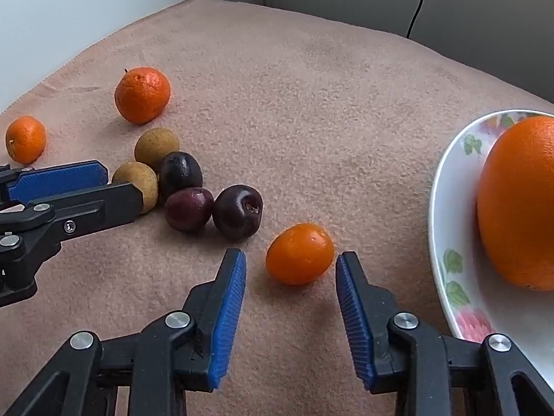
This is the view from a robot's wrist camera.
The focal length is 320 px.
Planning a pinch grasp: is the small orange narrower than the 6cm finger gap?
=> yes
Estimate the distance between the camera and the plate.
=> Around 13.0cm.
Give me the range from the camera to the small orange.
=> Roughly 12.4cm from the viewpoint.
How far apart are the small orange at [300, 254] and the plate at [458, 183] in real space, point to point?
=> They're about 7.7cm apart.
